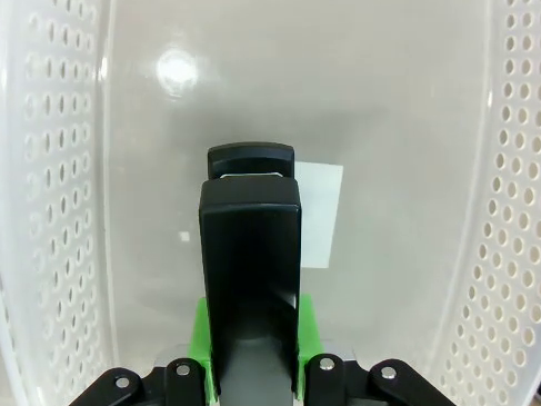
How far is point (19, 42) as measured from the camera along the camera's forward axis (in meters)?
0.091

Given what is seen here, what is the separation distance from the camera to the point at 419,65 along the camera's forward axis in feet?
0.569

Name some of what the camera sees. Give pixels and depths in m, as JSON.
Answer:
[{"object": "black stapler", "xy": [250, 301], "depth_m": 0.109}, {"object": "small white label", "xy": [321, 216], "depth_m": 0.185}]

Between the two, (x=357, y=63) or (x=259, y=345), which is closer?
(x=259, y=345)

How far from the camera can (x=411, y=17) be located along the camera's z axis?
16.7cm

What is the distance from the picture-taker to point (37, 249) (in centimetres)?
11.5

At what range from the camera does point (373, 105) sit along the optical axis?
176 mm

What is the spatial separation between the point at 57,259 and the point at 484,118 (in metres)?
0.203

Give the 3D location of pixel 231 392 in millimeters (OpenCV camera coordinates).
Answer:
(-12, 61, 121)

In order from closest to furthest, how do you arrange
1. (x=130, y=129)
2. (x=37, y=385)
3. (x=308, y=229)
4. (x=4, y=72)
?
(x=4, y=72) → (x=37, y=385) → (x=130, y=129) → (x=308, y=229)

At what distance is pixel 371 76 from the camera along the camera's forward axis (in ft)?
0.565

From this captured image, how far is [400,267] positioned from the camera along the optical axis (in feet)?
0.653

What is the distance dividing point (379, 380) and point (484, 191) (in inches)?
5.18

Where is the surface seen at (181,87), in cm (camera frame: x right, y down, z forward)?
(-3.7, -4.8, 16.2)

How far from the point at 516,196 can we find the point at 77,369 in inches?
8.32

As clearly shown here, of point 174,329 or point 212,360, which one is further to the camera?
point 174,329

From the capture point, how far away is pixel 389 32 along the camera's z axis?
6.61 inches

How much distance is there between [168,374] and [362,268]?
0.121 metres
